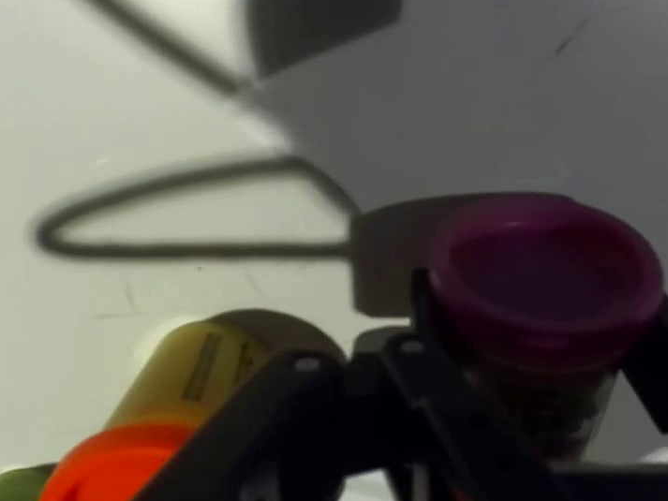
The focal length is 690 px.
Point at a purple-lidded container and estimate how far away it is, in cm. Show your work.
Location: (542, 267)
Edge pixels: (429, 254), (620, 358)
Apparent size = sqrt((620 - 429)^2 + (358 - 254)^2) = 217 px
True size: about 4.7 cm
Depth = focal length * true size / apparent size = 690 * 4.7 / 217 = 14.9 cm
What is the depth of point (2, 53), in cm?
15.6
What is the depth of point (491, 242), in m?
0.165
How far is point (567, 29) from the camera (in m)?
0.157
